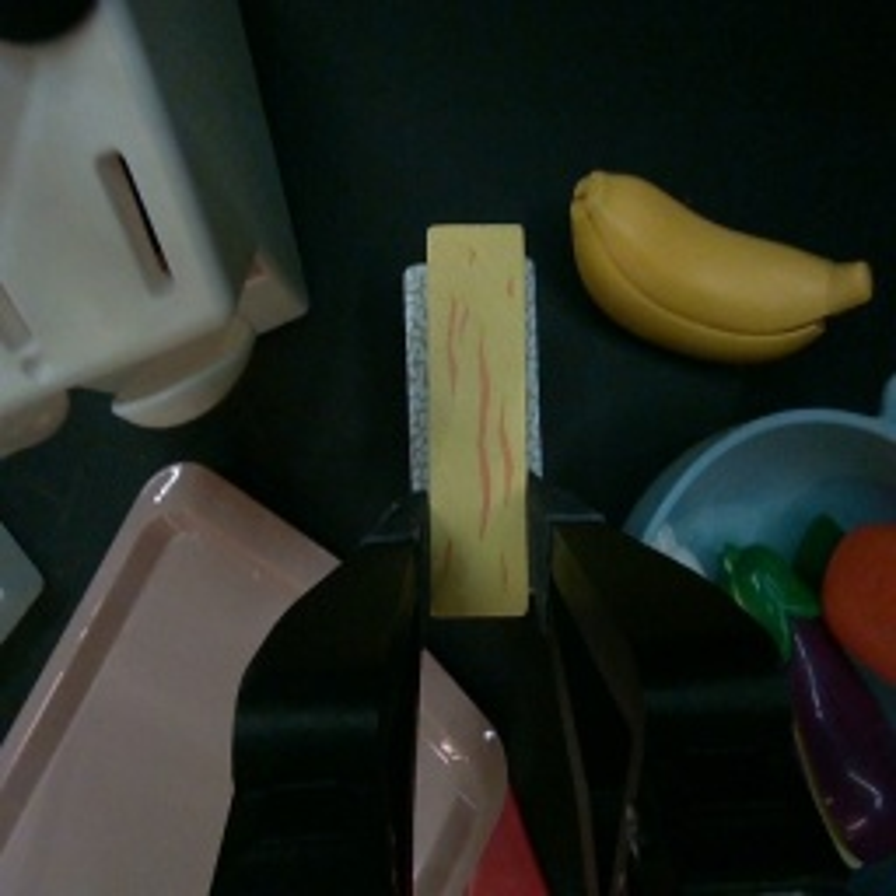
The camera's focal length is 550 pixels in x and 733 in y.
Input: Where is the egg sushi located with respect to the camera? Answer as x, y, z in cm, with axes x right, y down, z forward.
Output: (0.5, -1.3, 12.6)
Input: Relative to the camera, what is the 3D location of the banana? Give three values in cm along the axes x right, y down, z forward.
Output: (8.2, -4.2, 16.7)
